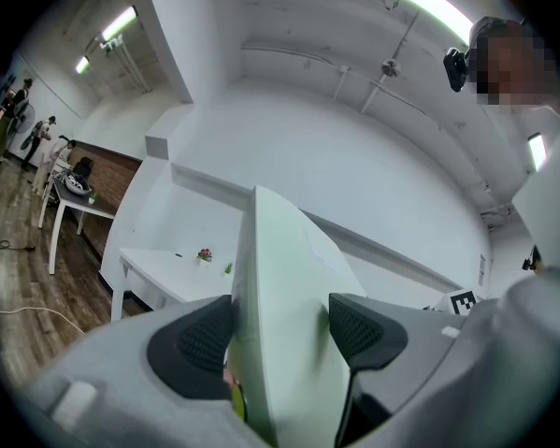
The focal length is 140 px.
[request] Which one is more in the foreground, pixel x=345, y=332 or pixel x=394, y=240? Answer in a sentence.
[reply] Between pixel x=345, y=332 and pixel x=394, y=240, the lens is nearest to pixel x=345, y=332.
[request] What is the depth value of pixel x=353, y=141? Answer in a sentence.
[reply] The estimated depth of pixel x=353, y=141 from the camera is 1338 millimeters.
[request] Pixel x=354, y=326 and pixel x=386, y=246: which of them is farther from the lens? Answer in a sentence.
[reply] Of the two, pixel x=354, y=326 and pixel x=386, y=246, the farther is pixel x=386, y=246.
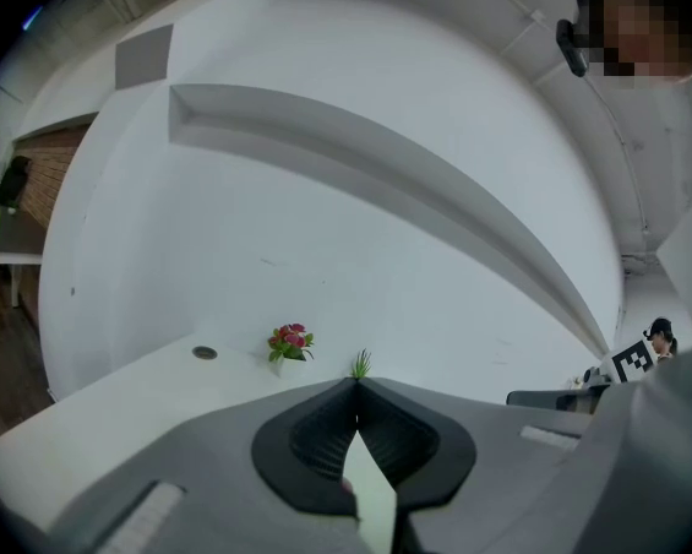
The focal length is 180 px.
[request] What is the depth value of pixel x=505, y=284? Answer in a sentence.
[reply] The estimated depth of pixel x=505, y=284 from the camera is 695 millimeters.
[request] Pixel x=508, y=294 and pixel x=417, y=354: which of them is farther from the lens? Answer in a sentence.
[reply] Of the two, pixel x=508, y=294 and pixel x=417, y=354, the farther is pixel x=508, y=294.
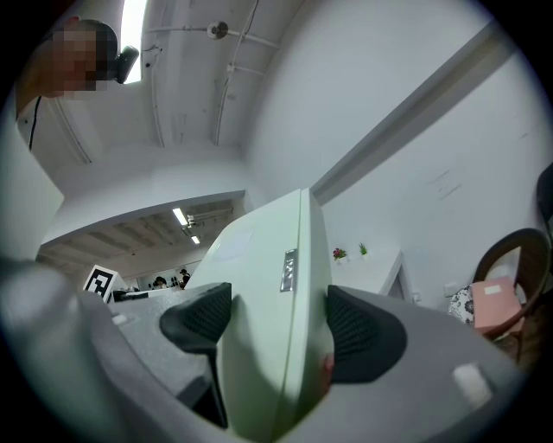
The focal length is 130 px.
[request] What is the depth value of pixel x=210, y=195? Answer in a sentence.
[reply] The estimated depth of pixel x=210, y=195 from the camera is 1757 millimeters.
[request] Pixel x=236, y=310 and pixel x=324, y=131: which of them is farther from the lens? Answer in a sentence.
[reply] Of the two, pixel x=236, y=310 and pixel x=324, y=131, the farther is pixel x=324, y=131.
